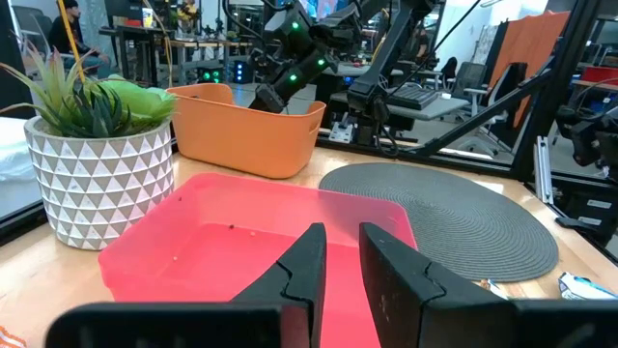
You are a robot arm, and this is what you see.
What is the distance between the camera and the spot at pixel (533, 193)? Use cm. 65.8 centimeters
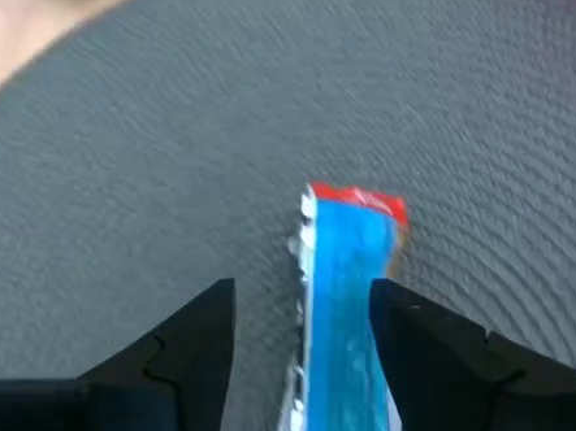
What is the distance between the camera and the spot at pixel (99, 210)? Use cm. 15.0 centimeters
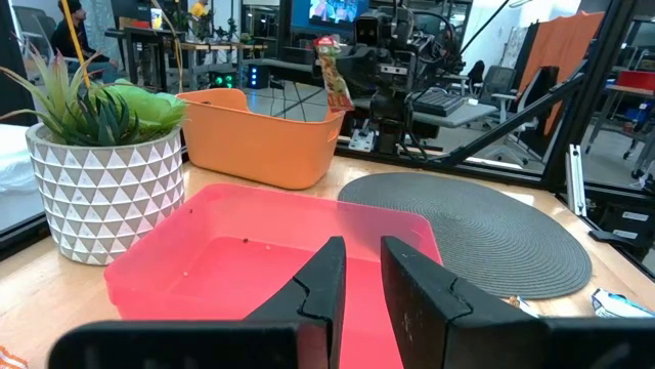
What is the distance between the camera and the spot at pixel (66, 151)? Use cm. 28.2 centimeters
